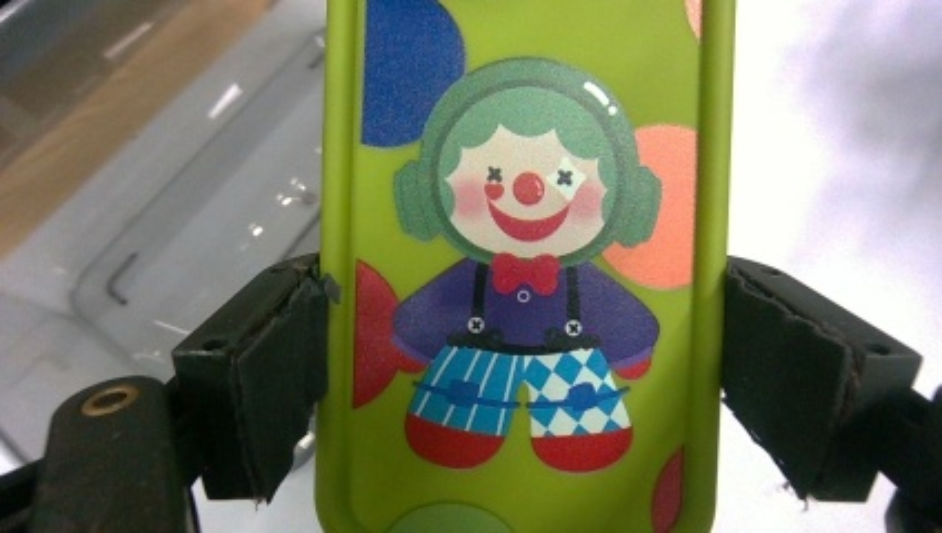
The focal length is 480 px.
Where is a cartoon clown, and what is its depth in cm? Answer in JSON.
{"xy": [529, 267], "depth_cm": 8.3}
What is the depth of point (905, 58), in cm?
24.6
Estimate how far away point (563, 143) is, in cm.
8.2
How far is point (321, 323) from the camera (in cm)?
8.2
